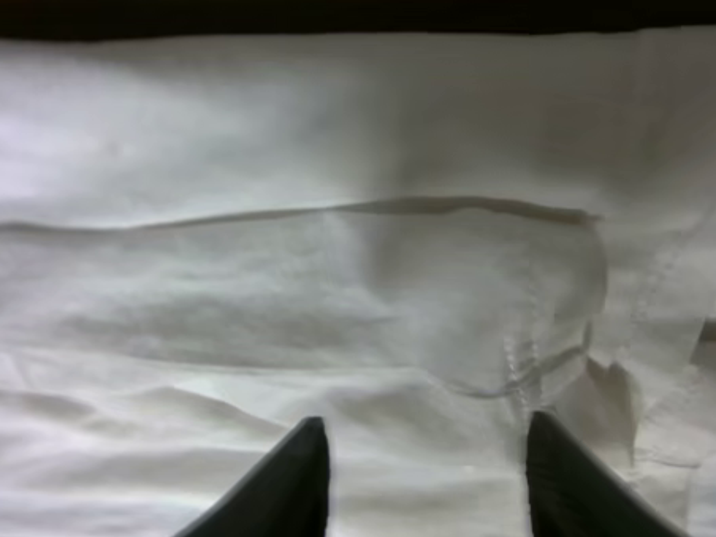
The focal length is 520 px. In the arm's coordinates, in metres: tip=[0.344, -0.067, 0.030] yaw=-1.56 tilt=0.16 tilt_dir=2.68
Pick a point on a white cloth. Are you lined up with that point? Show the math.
White cloth: pixel (412, 236)
Going straight down, the gripper lands at: (429, 380)
Error right in the image ≈ -0.004 m
Error up in the image ≈ 0.033 m
Image right, in the arm's axes = (cos(yaw), sin(yaw)) = (cos(-1.56), sin(-1.56)) = (0.011, -1.000)
Image up, in the arm's axes = (-sin(yaw), cos(yaw)) = (1.000, 0.011)
Move = error right · image right + error up · image up = -0.004 · (0.011, -1.000) + 0.033 · (1.000, 0.011) = (0.033, 0.004) m
Goal = tip + move = (0.344, -0.067) + (0.033, 0.004) = (0.377, -0.063) m
Distance to move = √(0.033² + 0.004²) = 0.033 m
Lined up (within 0.02 m)? 0.033 ≥ 0.02, so no
